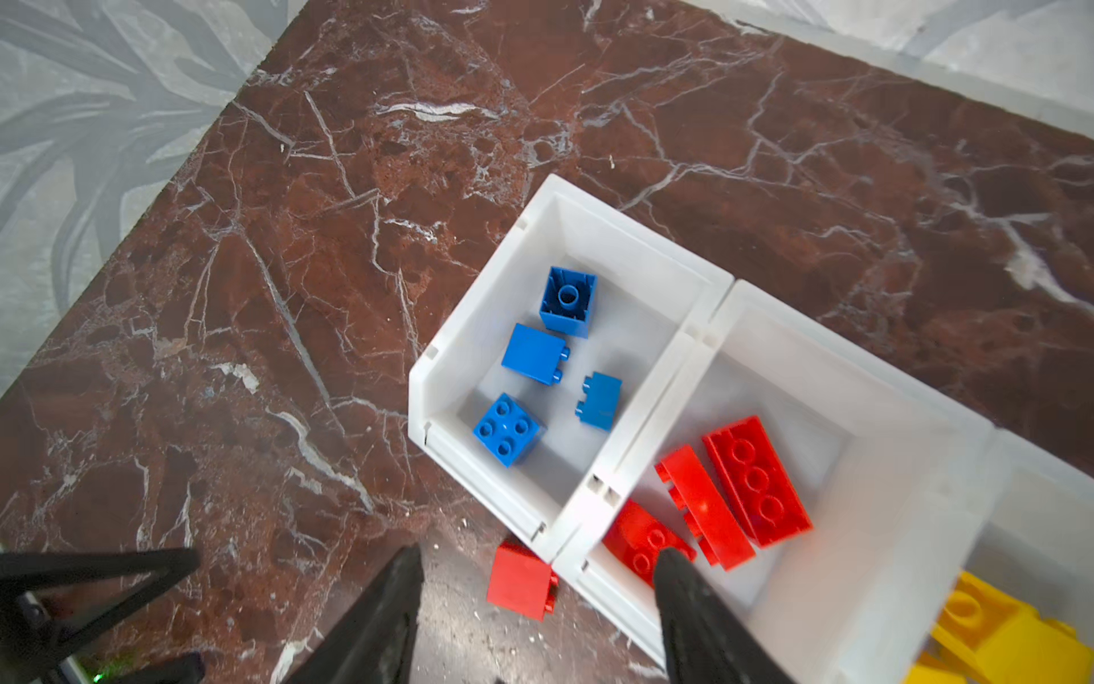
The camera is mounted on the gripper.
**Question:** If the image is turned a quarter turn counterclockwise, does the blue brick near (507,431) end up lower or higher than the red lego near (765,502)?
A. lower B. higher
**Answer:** A

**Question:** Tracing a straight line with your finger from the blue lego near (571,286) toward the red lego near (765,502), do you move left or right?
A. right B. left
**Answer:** A

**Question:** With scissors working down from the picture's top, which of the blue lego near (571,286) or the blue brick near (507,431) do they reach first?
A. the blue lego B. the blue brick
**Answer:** A

